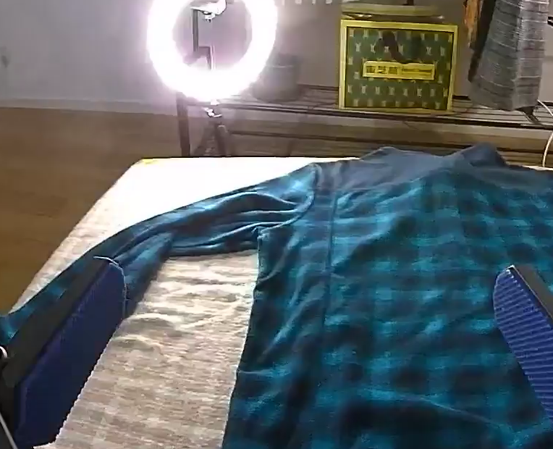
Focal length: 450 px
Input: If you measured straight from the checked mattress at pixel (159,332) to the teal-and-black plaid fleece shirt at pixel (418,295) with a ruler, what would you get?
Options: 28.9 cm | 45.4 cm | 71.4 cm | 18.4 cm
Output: 28.9 cm
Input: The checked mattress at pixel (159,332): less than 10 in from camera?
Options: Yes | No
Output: No
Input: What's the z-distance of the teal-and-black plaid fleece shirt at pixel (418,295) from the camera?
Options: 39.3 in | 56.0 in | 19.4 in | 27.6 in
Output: 19.4 in
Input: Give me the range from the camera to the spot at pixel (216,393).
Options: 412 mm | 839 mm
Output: 412 mm
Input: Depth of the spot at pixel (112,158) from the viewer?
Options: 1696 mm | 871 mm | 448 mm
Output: 1696 mm
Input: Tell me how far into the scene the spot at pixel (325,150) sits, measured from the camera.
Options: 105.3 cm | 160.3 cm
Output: 160.3 cm
